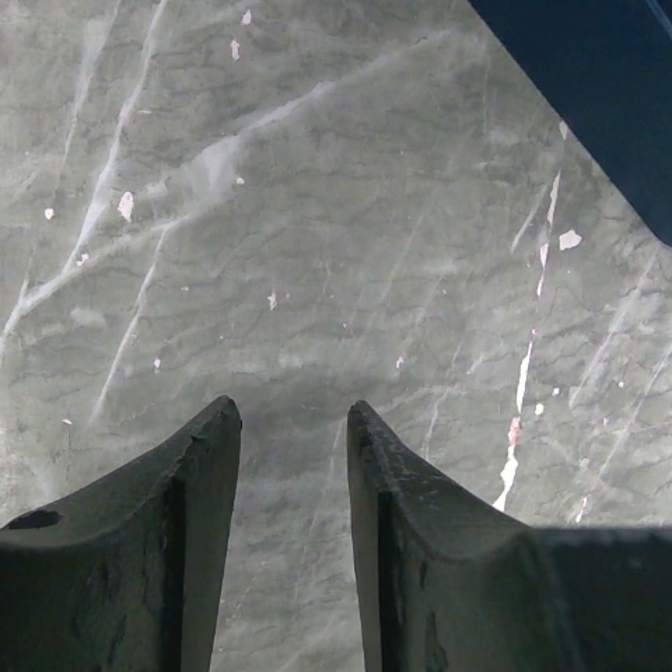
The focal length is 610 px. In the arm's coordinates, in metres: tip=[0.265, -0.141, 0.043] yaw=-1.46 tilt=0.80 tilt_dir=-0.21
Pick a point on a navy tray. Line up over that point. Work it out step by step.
Navy tray: pixel (661, 87)
Spot straight below the gripper: (259, 380)
Error right in the image ~ 0.099 m
Error up in the image ~ 0.083 m
Image right, in the arm's axes = (cos(yaw), sin(yaw)) = (cos(-1.46), sin(-1.46)) = (0.111, -0.994)
Image up, in the arm's axes = (-sin(yaw), cos(yaw)) = (0.994, 0.111)
Move = error right * image right + error up * image up = 0.099 * (0.111, -0.994) + 0.083 * (0.994, 0.111) = (0.093, -0.089) m
Target = tip + move = (0.265, -0.141) + (0.093, -0.089) = (0.358, -0.230) m
Length of the move = sqrt(0.093**2 + (-0.089)**2) = 0.129 m
Lined up already (within 0.02 m)? 0.129 >= 0.02, so no
